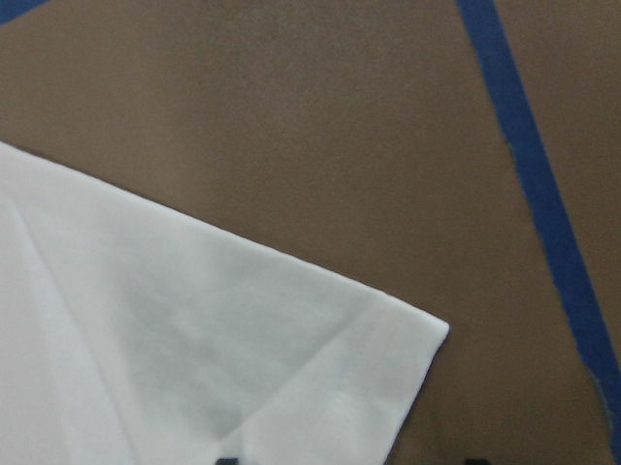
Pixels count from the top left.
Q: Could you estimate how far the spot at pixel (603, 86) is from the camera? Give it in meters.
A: That's 0.135 m.
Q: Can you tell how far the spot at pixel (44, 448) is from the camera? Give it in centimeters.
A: It's roughly 17.1 cm from the lens.
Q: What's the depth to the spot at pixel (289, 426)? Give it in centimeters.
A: Its depth is about 15.5 cm.
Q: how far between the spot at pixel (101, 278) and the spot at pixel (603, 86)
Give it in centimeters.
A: It's about 17.7 cm.
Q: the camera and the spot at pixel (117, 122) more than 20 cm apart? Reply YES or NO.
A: NO.
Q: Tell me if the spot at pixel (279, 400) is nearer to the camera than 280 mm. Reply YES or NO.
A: YES.
